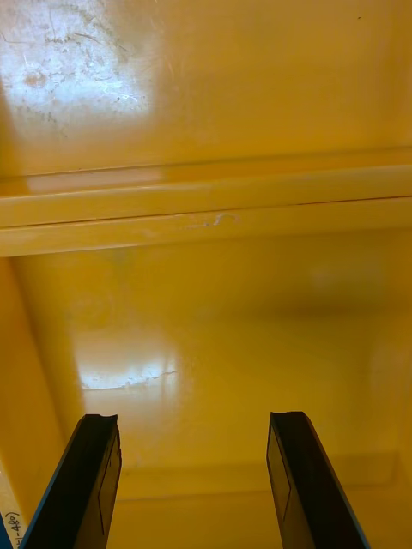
Input: Which is closer to where the photo was taken from, pixel (265, 322) or pixel (360, 209)?
Output: pixel (360, 209)
Input: Depth of the yellow bin at (206, 326) from the viewer?
Output: 25.7 cm
Input: What depth does the camera see pixel (265, 79) at?
Output: 20.0 cm
Input: Camera distance of pixel (392, 338)?
Output: 26.1 cm
Input: what depth is pixel (103, 278) at
Output: 24.4 cm
Input: What's the distance to pixel (377, 149) from the camera position?
Output: 21.3 cm
